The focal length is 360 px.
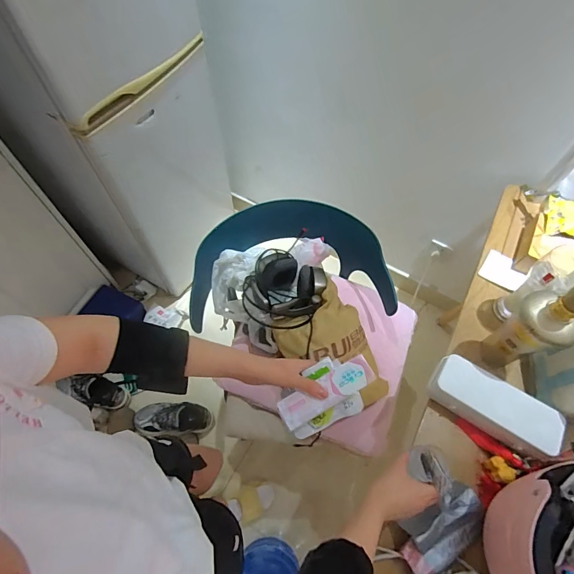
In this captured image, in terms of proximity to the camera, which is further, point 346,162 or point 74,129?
point 346,162

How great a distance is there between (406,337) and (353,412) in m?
0.51

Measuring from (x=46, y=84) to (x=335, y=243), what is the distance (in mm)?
730

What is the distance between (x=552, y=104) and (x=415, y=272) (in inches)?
28.68

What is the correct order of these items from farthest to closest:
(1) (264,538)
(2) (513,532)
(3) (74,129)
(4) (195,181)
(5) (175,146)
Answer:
(4) (195,181) > (5) (175,146) > (1) (264,538) > (3) (74,129) > (2) (513,532)

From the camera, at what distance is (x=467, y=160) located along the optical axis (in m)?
1.14

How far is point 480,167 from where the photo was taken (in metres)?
1.13

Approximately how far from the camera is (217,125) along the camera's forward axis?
144.0 cm

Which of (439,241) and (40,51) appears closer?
(40,51)

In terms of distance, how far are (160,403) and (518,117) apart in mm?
1449

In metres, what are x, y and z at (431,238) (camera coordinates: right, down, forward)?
(0.543, -0.183, 1.368)

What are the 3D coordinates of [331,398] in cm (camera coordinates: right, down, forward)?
(6.1, 15.3, 49.8)

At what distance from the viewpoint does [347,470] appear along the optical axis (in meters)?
1.28

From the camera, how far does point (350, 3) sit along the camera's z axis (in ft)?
3.47

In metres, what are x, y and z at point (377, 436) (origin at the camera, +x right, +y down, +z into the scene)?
(0.216, 0.357, 0.871)

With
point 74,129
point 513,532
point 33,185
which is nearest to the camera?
point 513,532

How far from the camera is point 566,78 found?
0.85m

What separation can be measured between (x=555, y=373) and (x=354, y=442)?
1.469 feet

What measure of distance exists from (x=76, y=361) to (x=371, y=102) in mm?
1312

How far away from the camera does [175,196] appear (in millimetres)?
1721

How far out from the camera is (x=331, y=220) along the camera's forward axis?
0.92 meters

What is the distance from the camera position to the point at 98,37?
87.9 cm

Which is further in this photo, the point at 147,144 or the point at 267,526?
the point at 147,144
